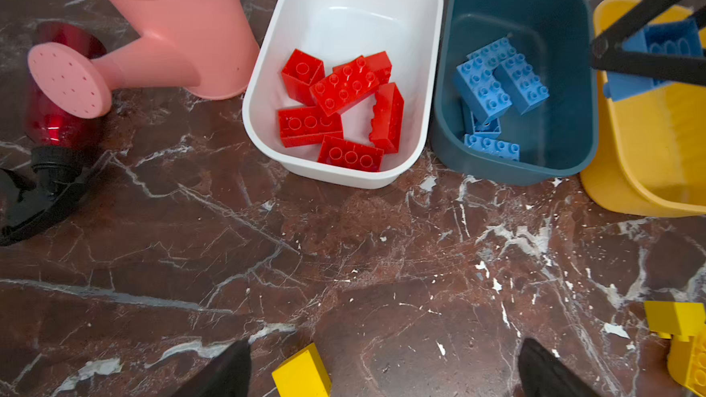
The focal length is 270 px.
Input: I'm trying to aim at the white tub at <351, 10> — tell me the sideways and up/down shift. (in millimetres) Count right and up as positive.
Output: -35, 138
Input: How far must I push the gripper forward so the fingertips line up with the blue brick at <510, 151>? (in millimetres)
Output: 226
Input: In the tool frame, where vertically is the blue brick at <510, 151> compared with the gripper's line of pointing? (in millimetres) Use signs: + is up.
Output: 2
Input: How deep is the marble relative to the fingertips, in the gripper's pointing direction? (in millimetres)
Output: 155
